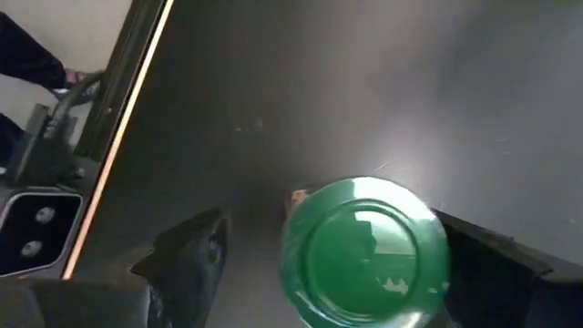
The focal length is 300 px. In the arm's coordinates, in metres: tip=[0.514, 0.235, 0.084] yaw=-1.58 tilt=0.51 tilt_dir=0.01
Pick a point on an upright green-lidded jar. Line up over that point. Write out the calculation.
Upright green-lidded jar: pixel (365, 251)
Spot straight below the gripper: (322, 216)
Offset right in the image ~ 0.006 m
Offset up in the image ~ -0.008 m
Image right, in the arm's axes = (cos(yaw), sin(yaw)) = (cos(-1.58), sin(-1.58)) = (-0.009, -1.000)
Image up, in the arm's axes = (-sin(yaw), cos(yaw)) = (1.000, -0.009)
Move = offset right * image right + offset up * image up = 0.006 * (-0.009, -1.000) + (-0.008) * (1.000, -0.009) = (-0.008, -0.006) m
Target = tip + move = (0.514, 0.235) + (-0.008, -0.006) = (0.506, 0.229) m
Distance to move = sqrt((-0.008)**2 + (-0.006)**2) = 0.010 m
Lined up to begin with (within 0.02 m)? 0.010 < 0.02, so yes
